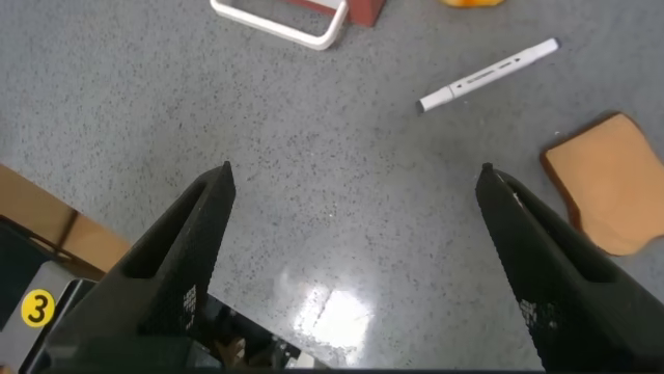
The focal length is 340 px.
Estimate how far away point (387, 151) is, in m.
0.365
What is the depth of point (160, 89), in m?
0.419
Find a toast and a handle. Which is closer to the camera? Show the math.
Toast: pixel (613, 182), depth ≈ 30.5 cm
Handle: pixel (276, 28), depth ≈ 34.9 cm
Depths: 30.5 < 34.9
Closer: toast
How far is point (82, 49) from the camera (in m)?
0.444
